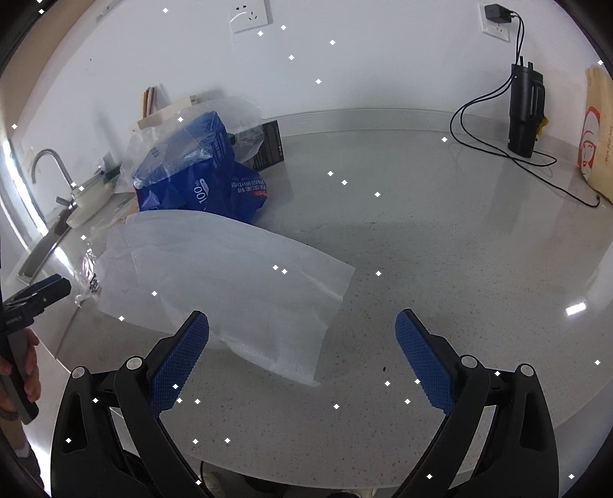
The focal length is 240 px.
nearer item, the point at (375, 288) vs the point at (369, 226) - the point at (375, 288)
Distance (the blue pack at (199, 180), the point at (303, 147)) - 27.3 centimetres
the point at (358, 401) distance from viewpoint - 10.2 centimetres
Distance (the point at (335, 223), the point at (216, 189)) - 10.9 centimetres
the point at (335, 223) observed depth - 21.3 centimetres
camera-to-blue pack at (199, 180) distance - 15.8 centimetres
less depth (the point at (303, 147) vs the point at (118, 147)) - the point at (303, 147)
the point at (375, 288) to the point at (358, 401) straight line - 7.7 centimetres
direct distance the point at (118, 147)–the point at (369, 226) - 75.1 centimetres
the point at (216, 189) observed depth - 17.3 centimetres
